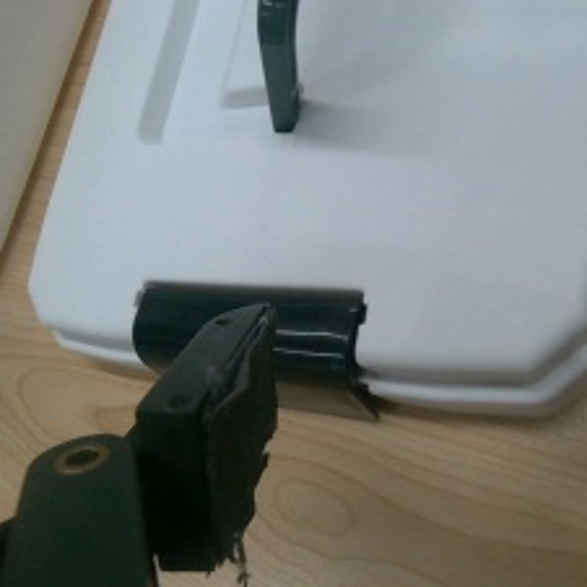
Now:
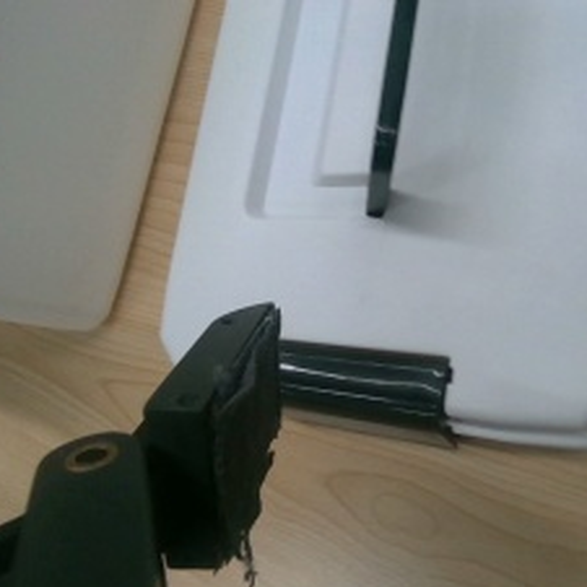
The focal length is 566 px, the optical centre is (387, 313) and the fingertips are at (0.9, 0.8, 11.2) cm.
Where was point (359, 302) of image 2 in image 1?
[257, 233]
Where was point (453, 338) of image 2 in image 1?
[367, 271]
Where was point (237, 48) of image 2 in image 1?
out of view
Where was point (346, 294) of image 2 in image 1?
[244, 224]
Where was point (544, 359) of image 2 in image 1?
[479, 290]
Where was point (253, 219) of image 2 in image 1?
[145, 146]
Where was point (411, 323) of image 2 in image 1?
[318, 255]
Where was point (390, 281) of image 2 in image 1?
[296, 205]
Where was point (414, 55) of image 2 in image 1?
out of view
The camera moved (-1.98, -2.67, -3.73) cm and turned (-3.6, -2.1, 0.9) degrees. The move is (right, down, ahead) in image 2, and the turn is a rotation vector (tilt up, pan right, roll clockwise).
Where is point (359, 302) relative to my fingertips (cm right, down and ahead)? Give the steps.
Same point in image 1: (257, 233)
Lens distortion: small
With the camera's turn undone = (257, 233) rotated by (3.6, 2.1, -0.9) degrees = (276, 199)
Disparity in y = 199 - 302 = -103 px
Pixels from centre = 199 - 313 = -114 px
Depth = (focal length * move down - pixels from centre * move ahead) / disparity = (566 * (-2.67) - (-114) * (-3.73)) / (-103) = (-1511.22 - 425.22) / (-103) = -1936.44 / (-103) = 18.8 cm
Right of the camera = (x - centre x) * depth / focal length = (359 - 387) * 18.8 / 566 = -0.9 cm
Down from the camera = (y - centre y) * depth / focal length = (302 - 313) * 18.8 / 566 = -0.4 cm
Offset = (right, down, depth) - fingertips = (-0.9, -0.4, 18.8) - (0.9, 0.8, 11.2) = (-1.8, -1.2, 7.6) cm
Would the fingertips close on that exact spot? no
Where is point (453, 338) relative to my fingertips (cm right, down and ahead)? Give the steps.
Same point in image 1: (367, 271)
Lens distortion: small
With the camera's turn undone = (367, 271) rotated by (3.6, 2.1, -0.9) degrees = (387, 235)
Disparity in y = 235 - 338 = -103 px
Pixels from centre = 235 - 313 = -78 px
Depth = (focal length * move down - pixels from centre * move ahead) / disparity = (566 * (-2.67) - (-78) * (-3.73)) / (-103) = (-1511.22 - 290.94) / (-103) = -1802.16 / (-103) = 17.5 cm
Right of the camera = (x - centre x) * depth / focal length = (453 - 387) * 17.5 / 566 = 2.0 cm
Down from the camera = (y - centre y) * depth / focal length = (338 - 313) * 17.5 / 566 = 0.8 cm
Offset = (right, down, depth) - fingertips = (2.0, 0.8, 17.5) - (0.9, 0.8, 11.2) = (1.1, 0.0, 6.3) cm
Would the fingertips close on that exact spot? no
